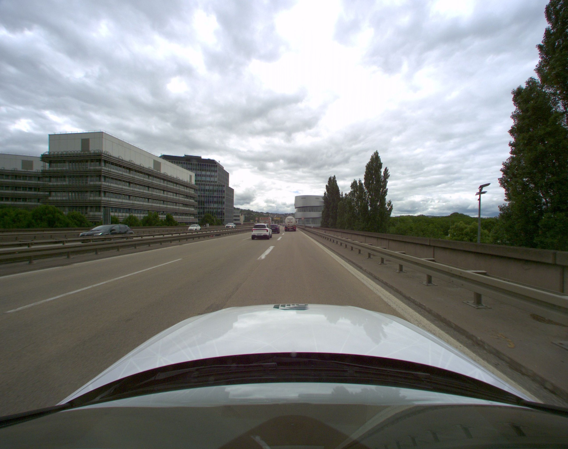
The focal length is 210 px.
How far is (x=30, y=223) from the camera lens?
2863 cm

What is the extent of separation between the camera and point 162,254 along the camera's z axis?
11435 mm

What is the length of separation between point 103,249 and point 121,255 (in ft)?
5.68

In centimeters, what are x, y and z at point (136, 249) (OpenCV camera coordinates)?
(-923, 160, 1293)

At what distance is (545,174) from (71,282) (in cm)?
2208

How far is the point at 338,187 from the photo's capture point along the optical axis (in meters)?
70.2

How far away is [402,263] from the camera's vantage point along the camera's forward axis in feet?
18.5

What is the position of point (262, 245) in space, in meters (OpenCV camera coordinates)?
(-1.90, 1.62, 15.86)

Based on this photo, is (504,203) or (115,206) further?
(115,206)

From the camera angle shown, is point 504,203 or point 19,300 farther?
point 504,203

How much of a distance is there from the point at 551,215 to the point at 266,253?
14.6 meters

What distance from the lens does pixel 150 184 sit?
7830cm

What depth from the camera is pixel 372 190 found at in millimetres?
39640

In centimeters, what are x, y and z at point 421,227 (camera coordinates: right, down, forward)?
(2873, 86, 4570)

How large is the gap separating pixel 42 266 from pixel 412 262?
40.3 ft

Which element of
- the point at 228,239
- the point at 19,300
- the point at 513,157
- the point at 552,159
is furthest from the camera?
the point at 228,239

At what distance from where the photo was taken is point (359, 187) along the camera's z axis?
41.4 m

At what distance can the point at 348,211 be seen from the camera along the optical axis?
52.3 m

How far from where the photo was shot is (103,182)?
6014cm

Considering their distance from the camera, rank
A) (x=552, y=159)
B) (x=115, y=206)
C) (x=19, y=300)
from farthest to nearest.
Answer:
(x=115, y=206), (x=552, y=159), (x=19, y=300)

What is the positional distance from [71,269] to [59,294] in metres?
3.84

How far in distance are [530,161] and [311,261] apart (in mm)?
13060

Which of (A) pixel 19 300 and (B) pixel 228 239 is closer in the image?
(A) pixel 19 300
